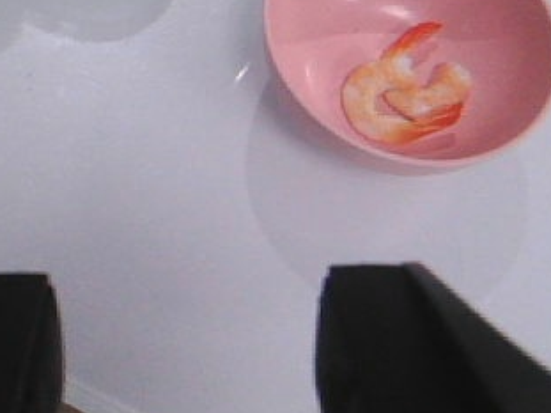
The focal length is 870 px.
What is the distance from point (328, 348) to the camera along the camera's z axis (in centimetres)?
11.9

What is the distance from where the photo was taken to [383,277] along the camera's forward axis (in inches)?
4.73

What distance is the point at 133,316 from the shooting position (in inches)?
15.03

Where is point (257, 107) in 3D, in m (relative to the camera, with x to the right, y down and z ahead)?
(-0.008, -0.048, 0.428)

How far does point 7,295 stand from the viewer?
0.11m

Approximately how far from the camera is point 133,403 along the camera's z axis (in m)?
0.37

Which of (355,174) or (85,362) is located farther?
(355,174)

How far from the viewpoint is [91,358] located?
1.220 ft

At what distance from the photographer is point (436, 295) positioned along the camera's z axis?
11.2 centimetres

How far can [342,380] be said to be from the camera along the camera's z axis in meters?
0.11

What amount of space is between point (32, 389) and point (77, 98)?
12.84 inches

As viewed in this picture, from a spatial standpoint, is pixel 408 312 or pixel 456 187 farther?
pixel 456 187

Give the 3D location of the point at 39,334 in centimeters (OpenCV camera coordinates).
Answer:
(-2.8, 1.5, 10.4)

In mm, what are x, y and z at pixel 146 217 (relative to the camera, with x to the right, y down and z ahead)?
(-59, 5, 398)

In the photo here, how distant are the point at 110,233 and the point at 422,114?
15.7 cm

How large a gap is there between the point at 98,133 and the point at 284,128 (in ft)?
0.30

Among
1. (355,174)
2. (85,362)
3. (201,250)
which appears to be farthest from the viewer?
(355,174)

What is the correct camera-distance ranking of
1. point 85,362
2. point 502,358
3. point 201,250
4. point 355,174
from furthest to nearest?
point 355,174
point 201,250
point 85,362
point 502,358

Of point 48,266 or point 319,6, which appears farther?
point 319,6

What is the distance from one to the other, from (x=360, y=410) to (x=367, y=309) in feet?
0.05

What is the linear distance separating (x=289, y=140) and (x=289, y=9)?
6.3cm

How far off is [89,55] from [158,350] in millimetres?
146

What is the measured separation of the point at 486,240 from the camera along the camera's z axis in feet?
1.40
